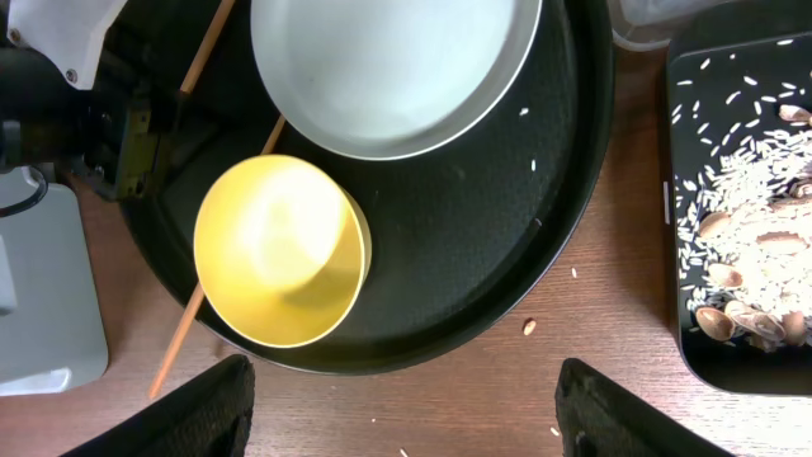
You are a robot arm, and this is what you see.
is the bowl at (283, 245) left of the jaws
Yes
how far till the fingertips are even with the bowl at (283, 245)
0.197 m
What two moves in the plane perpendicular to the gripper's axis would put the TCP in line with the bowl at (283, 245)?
0.089 m left and 0.067 m down
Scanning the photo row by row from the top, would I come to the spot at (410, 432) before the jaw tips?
No
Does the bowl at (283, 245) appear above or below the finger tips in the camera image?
Above
